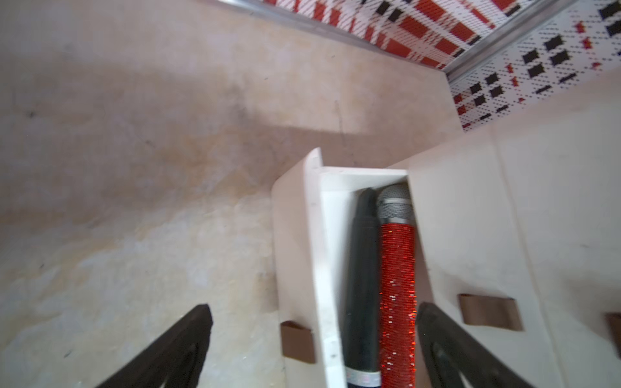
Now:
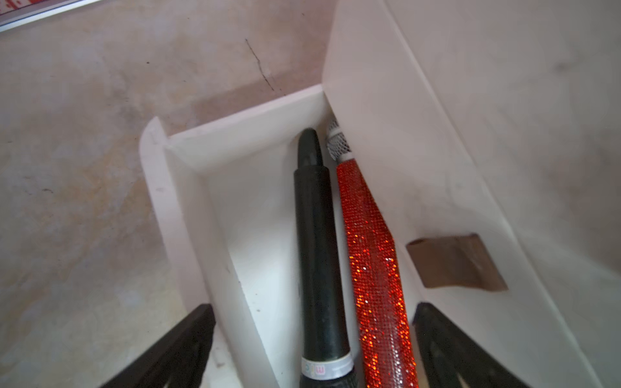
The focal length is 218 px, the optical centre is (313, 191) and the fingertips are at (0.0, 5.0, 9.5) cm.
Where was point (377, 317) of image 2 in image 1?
[396, 348]
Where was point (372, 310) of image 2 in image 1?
[393, 341]
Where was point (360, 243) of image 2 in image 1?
[391, 288]
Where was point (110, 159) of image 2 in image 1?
[215, 141]
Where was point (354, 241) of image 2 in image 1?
[387, 284]
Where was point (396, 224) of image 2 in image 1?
[441, 283]
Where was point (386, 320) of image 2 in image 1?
[402, 353]
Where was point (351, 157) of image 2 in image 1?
[401, 222]
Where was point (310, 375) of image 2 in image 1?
[356, 382]
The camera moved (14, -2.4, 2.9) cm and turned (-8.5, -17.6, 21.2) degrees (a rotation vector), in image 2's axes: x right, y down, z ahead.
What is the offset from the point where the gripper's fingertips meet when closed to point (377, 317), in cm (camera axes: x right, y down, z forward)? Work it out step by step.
Same point in image 1: (396, 348)
Lens distortion: small
With the camera's turn undone = (396, 348) rotated by (8.5, 17.6, -21.2) degrees = (529, 275)
Disparity in x = 529 − 377 = 152 px
Pixels from centre = 529 − 313 = 216 px
Depth = (focal length × move right − pixels from centre × move ahead) ÷ disparity = (218 × 14 − 216 × 2.9) ÷ 152 = (3052 − 626.4) ÷ 152 = 2425.6 ÷ 152 = 16.0 cm
Right of the camera ≈ 4.6 cm
Down from the camera ≈ 8.7 cm
Offset = (right, down, depth) − fingertips = (4.6, 8.7, 16.0) − (0.0, 5.0, 9.5) = (4.6, 3.7, 6.5) cm
Would the fingertips close on that exact spot? no
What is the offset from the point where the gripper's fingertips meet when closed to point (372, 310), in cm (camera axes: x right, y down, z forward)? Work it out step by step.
Same point in image 1: (393, 341)
Lens distortion: small
With the camera's turn undone = (393, 341) rotated by (8.5, 17.6, -21.2) degrees = (523, 269)
Disparity in x = 523 − 372 = 151 px
Pixels from centre = 523 − 313 = 210 px
Depth = (focal length × move right − pixels from centre × move ahead) ÷ disparity = (218 × 14 − 210 × 2.9) ÷ 151 = (3052 − 609) ÷ 151 = 2443 ÷ 151 = 16.2 cm
Right of the camera ≈ 4.4 cm
Down from the camera ≈ 8.3 cm
Offset = (right, down, depth) − fingertips = (4.4, 8.3, 16.2) − (0.0, 5.0, 9.5) = (4.4, 3.3, 6.7) cm
Would the fingertips close on that exact spot? no
